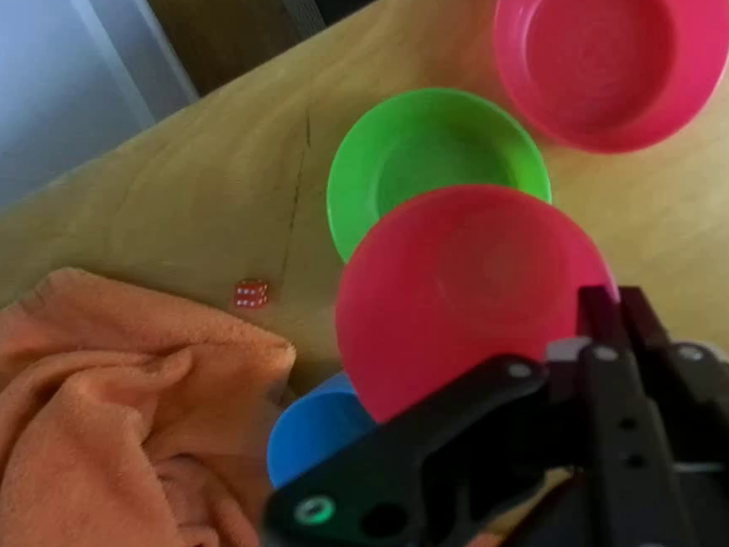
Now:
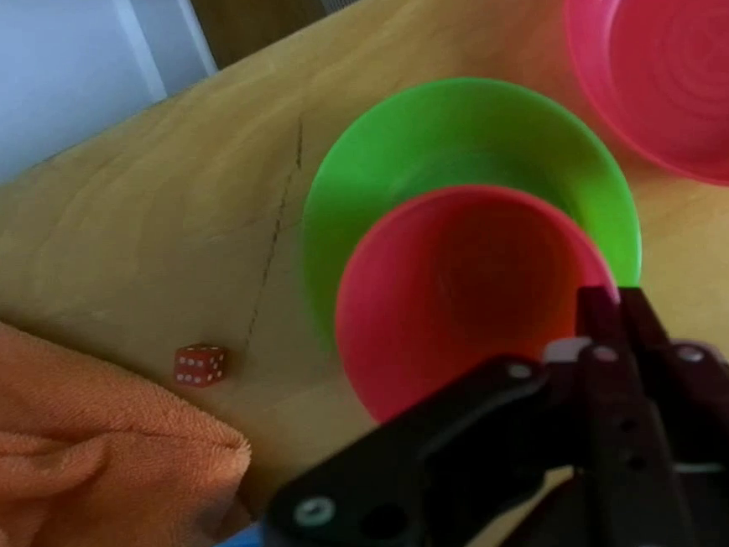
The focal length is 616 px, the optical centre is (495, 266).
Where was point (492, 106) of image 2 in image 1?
[449, 104]
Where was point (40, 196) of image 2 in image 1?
[109, 178]
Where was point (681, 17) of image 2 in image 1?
[574, 29]
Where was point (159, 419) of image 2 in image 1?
[227, 333]
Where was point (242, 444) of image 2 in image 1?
[288, 345]
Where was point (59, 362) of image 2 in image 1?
[146, 298]
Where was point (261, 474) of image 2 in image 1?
[302, 366]
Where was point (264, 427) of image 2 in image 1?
[301, 333]
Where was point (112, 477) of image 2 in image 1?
[201, 374]
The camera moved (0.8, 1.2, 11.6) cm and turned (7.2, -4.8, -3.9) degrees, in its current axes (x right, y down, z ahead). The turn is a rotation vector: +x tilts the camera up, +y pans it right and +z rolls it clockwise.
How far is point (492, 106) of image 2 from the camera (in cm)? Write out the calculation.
Same point in image 1: (449, 104)
Lens distortion: small
With the camera's turn undone = (449, 104) rotated by (-7.2, 4.8, 3.9) degrees = (509, 184)
Shift in y = 184 - 106 = 78 px
Pixels from centre = 184 - 266 = -82 px
Depth = (focal length * move down - pixels from centre * move ahead) / shift = (616 * 1.2 - (-82) * 11.6) / 78 = (739.2 - (-951.2)) / 78 = 1690.4 / 78 = 21.7 cm
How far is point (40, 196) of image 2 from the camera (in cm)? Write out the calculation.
Same point in image 1: (109, 178)
Lens distortion: small
With the camera's turn undone = (109, 178) rotated by (-7.2, 4.8, 3.9) degrees = (185, 235)
Shift in x = 185 - 40 = 145 px
Pixels from centre = 185 - 495 = -310 px
Depth = (focal length * move right - pixels from centre * move ahead) / shift = (616 * 0.8 - (-310) * 11.6) / 145 = (492.8 - (-3596)) / 145 = 4088.8 / 145 = 28.2 cm
